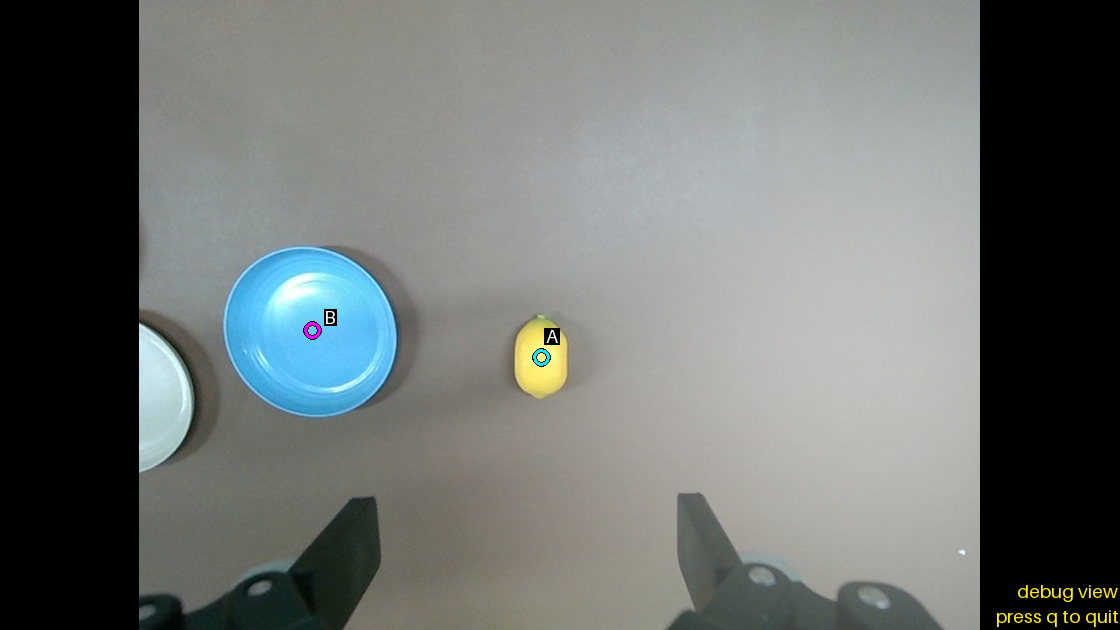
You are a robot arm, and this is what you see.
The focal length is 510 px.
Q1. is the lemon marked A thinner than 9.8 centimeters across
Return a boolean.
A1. true

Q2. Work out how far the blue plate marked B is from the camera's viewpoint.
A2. The camera sees the blue plate marked B at a depth of 59.5 centimeters.

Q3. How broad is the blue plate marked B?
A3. Edge to edge, the blue plate marked B spans 19.8 centimeters.

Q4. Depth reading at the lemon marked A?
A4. The camera is separated from the lemon marked A by 54.2 centimeters.

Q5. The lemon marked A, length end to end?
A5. From one end to the other, the lemon marked A is roughly 9.1 centimeters.

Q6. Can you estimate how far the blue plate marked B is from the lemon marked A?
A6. The vector from the lemon marked A to the blue plate marked B has a length of 27.9 centimeters.

